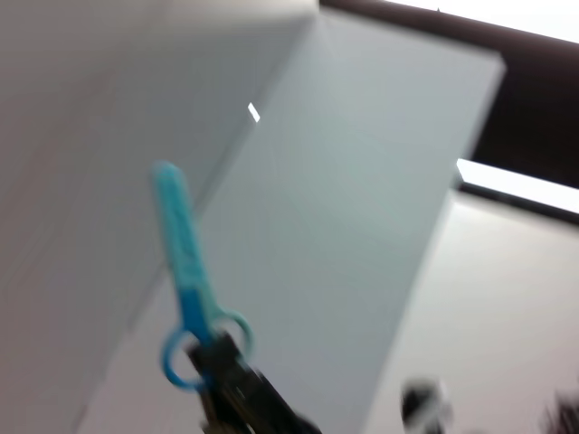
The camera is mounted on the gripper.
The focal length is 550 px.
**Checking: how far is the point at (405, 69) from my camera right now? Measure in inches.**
43.0 inches.

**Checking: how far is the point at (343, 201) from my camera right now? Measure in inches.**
38.4 inches.

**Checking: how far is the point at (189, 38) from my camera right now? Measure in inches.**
27.5 inches.

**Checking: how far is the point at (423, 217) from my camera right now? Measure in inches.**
37.5 inches.

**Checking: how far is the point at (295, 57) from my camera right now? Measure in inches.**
42.8 inches.

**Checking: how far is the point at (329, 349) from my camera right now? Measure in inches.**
34.2 inches.

